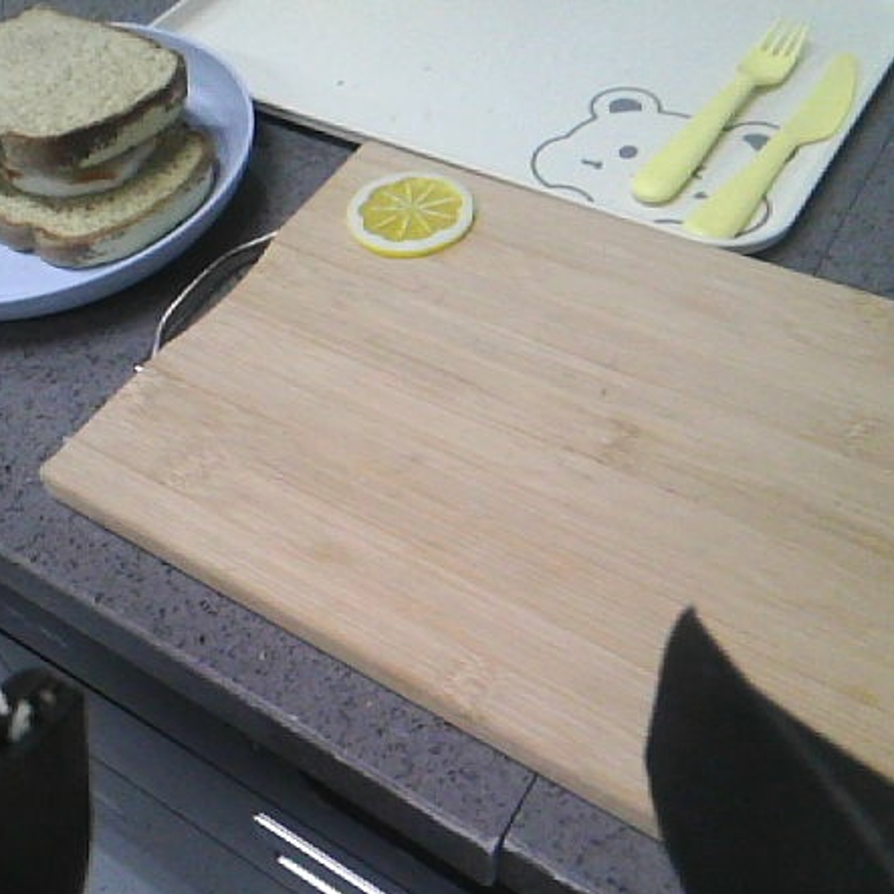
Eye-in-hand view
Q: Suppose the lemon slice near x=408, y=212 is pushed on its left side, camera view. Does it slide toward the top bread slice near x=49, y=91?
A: No.
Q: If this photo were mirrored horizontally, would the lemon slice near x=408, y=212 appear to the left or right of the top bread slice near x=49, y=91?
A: Left.
